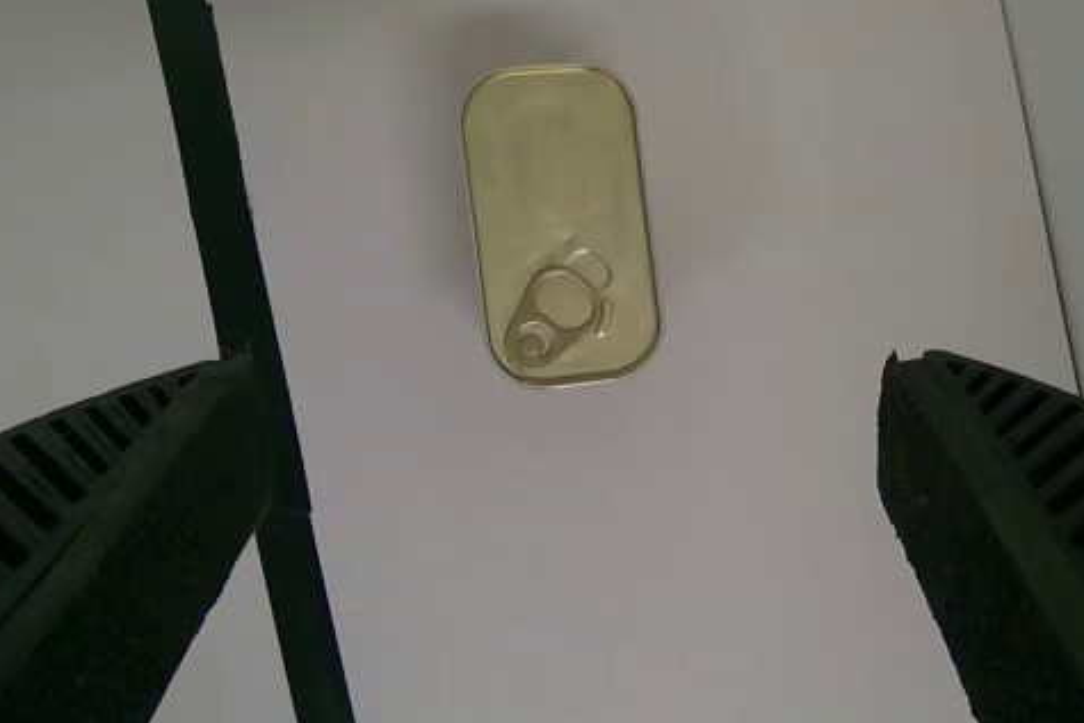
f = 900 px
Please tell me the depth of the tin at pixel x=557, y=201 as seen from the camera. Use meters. That's 0.279 m.
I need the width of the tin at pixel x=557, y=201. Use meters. The tin at pixel x=557, y=201: about 0.054 m.
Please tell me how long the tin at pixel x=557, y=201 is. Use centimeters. It comes to about 10.0 cm.
